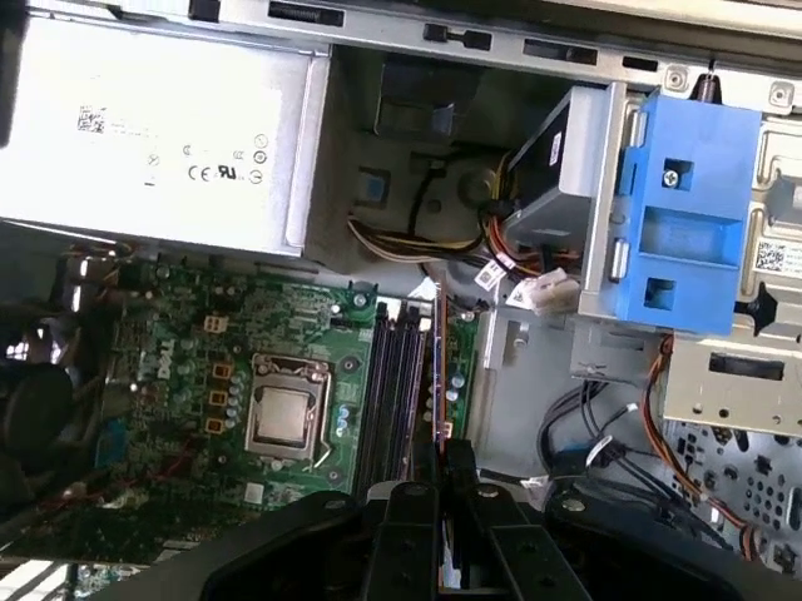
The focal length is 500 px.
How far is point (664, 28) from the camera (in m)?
0.172
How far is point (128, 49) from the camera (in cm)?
18.4
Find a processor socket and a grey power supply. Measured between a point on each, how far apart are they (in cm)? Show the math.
Processor socket: pixel (290, 420), depth ≈ 32.5 cm
Grey power supply: pixel (152, 139), depth ≈ 18.5 cm
Gap in the image plane ≈ 13.9 cm
Depth gap = 32.5 - 18.5 = 14.0 cm
Straight-line distance = √(gap in the image plane² + depth gap²) = √(13.9² + 14.0²) = 19.7 cm
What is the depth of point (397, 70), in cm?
18.4
